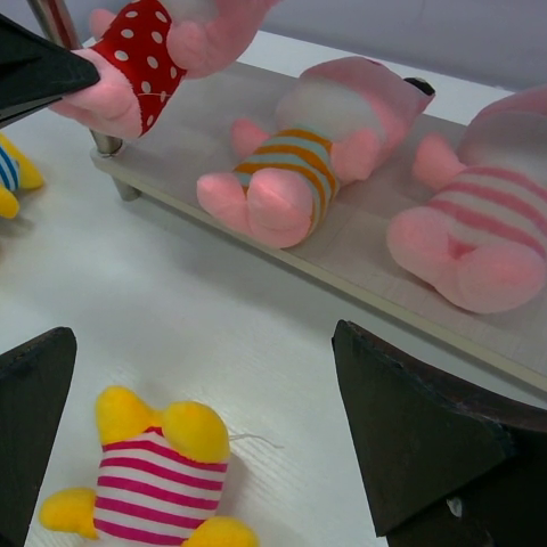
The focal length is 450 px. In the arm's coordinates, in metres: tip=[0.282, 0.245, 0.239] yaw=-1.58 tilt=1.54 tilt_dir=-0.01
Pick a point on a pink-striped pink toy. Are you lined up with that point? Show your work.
Pink-striped pink toy: at (506, 199)
Going straight down, the gripper lands at: (263, 490)
Error right in the image ~ 0.165 m
Error up in the image ~ 0.122 m
Image right, in the arm's axes = (cos(yaw), sin(yaw)) = (cos(-1.58), sin(-1.58)) = (-0.009, -1.000)
Image up, in the arm's axes = (-sin(yaw), cos(yaw)) = (1.000, -0.009)
Move = error right * image right + error up * image up = 0.165 * (-0.009, -1.000) + 0.122 * (1.000, -0.009) = (0.121, -0.166) m
Goal = tip + move = (0.282, 0.245) + (0.121, -0.166) = (0.403, 0.079) m
Length of the move = sqrt(0.121**2 + (-0.166)**2) = 0.205 m
Lined up (within 0.02 m)? 0.205 >= 0.02, so no
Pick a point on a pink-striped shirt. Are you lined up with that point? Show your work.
Pink-striped shirt: at (156, 495)
Going straight down, the gripper lands at: (263, 490)
Error right in the image ~ -0.058 m
Error up in the image ~ -0.015 m
Image right, in the arm's axes = (cos(yaw), sin(yaw)) = (cos(-1.58), sin(-1.58)) = (-0.009, -1.000)
Image up, in the arm's axes = (-sin(yaw), cos(yaw)) = (1.000, -0.009)
Move = error right * image right + error up * image up = -0.058 * (-0.009, -1.000) + (-0.015) * (1.000, -0.009) = (-0.014, 0.058) m
Goal = tip + move = (0.282, 0.245) + (-0.014, 0.058) = (0.268, 0.303) m
Length of the move = sqrt((-0.014)**2 + 0.058**2) = 0.060 m
Lined up (within 0.02 m)? 0.060 >= 0.02, so no
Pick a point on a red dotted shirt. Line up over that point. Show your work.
Red dotted shirt: at (133, 42)
Going straight down, the gripper lands at: (263, 490)
Error right in the image ~ -0.049 m
Error up in the image ~ 0.225 m
Image right, in the arm's axes = (cos(yaw), sin(yaw)) = (cos(-1.58), sin(-1.58)) = (-0.009, -1.000)
Image up, in the arm's axes = (-sin(yaw), cos(yaw)) = (1.000, -0.009)
Move = error right * image right + error up * image up = -0.049 * (-0.009, -1.000) + 0.225 * (1.000, -0.009) = (0.225, 0.047) m
Goal = tip + move = (0.282, 0.245) + (0.225, 0.047) = (0.507, 0.292) m
Length of the move = sqrt(0.225**2 + 0.047**2) = 0.230 m
Lined up already (within 0.02 m)? 0.230 >= 0.02, so no
